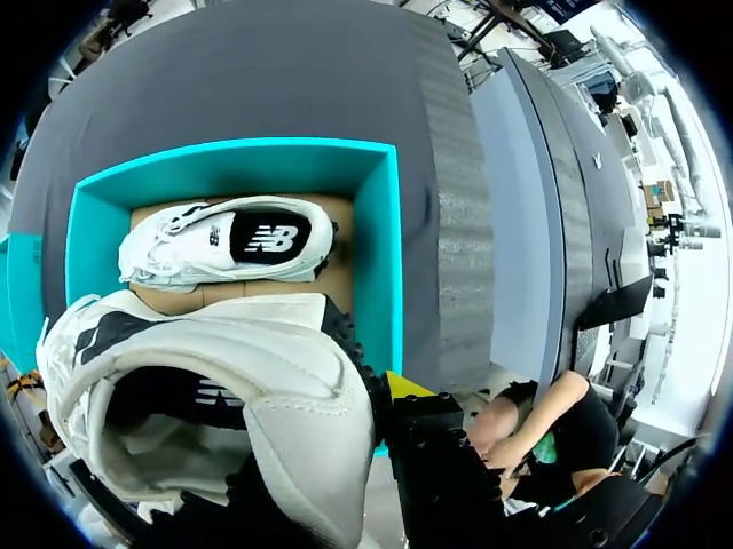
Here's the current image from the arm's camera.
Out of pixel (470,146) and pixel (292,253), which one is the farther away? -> pixel (470,146)
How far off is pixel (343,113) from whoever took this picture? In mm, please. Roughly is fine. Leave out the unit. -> 313
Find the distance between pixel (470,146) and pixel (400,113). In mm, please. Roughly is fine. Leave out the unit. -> 147
